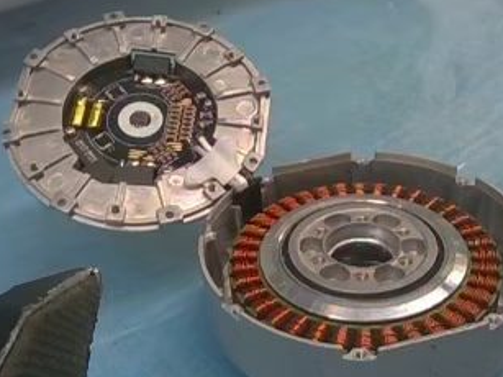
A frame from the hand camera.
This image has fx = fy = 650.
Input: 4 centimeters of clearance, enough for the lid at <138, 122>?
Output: nope
